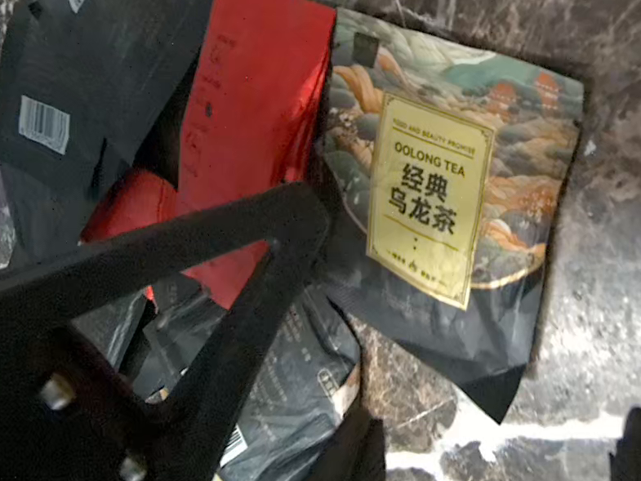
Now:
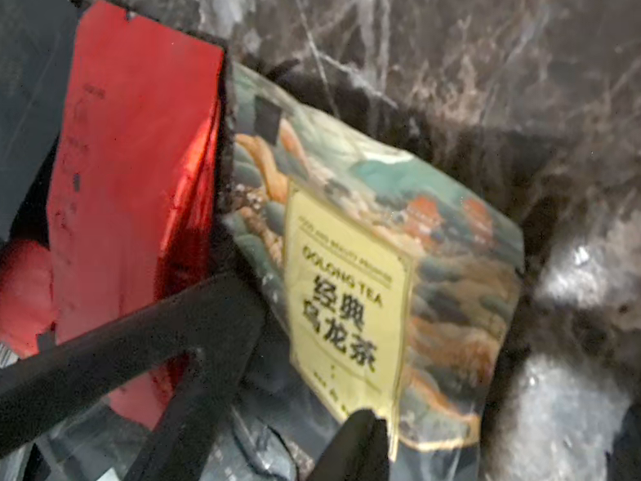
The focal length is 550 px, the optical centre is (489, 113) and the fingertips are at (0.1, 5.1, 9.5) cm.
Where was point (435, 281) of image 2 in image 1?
[511, 143]
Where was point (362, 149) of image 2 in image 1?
[452, 57]
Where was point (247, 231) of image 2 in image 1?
[335, 148]
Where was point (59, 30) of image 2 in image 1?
out of view
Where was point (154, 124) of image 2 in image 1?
[276, 61]
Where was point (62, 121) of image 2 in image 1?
[196, 64]
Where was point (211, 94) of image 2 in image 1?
[326, 34]
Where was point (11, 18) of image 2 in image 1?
out of view
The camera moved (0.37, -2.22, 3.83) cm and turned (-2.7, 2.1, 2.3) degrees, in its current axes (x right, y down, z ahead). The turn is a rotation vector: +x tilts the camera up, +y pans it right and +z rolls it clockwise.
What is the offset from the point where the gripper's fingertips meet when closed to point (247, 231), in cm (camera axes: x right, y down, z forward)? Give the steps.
Match in image 1: (335, 148)
Lens distortion: small
Without the rotation = (335, 148) rotated by (2.7, -2.1, -2.3) degrees = (314, 129)
Parallax in y = 129 - 231 = -102 px
Pixels from centre = 129 - 113 = 16 px
Depth = (focal length * move down - pixels from centre * move ahead) / parallax = (550 * (-2.22) - 16 * 3.83) / (-102) = (-1221 - 61.28) / (-102) = -1282.28 / (-102) = 12.6 cm
Right of the camera ≈ -5.5 cm
Down from the camera ≈ 2.5 cm
From the fingertips = (right, down, depth) - fingertips = (-5.5, 2.5, 12.6) - (0.1, 5.1, 9.5) = (-5.6, -2.6, 3.1) cm
Is that point where the fingertips would close? no
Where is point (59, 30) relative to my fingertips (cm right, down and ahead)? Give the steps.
Match in image 1: out of view, so can't triangulate
Estimated depth ≈ 14.8 cm
Right of the camera = (x - centre x) * depth / focal length = (59 - 489) * 14.8 / 550 = -11.6 cm
Down from the camera = (y - centre y) * depth / focal length = (30 - 113) * 14.8 / 550 = -2.2 cm
From the fingertips = (right, down, depth) - fingertips = (-11.6, -2.2, 14.8) - (0.1, 5.1, 9.5) = (-11.7, -7.3, 5.3) cm
Is that point where the fingertips would close? no
